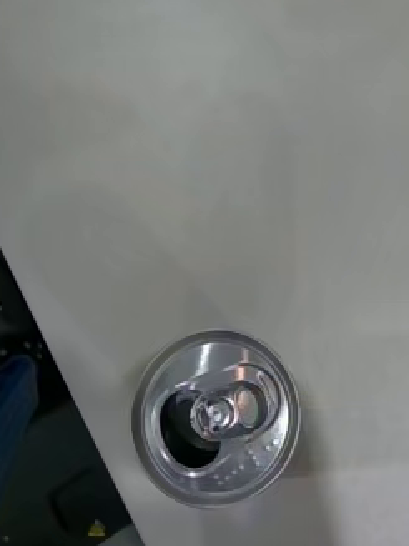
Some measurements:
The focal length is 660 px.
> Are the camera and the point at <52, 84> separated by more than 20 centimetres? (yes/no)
Yes
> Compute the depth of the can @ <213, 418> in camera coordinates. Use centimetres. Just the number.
20.6
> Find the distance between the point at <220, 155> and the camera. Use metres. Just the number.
0.335
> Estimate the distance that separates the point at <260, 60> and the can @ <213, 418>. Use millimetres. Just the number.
213
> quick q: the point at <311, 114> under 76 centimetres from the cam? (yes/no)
Yes
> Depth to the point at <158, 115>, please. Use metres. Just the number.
0.344
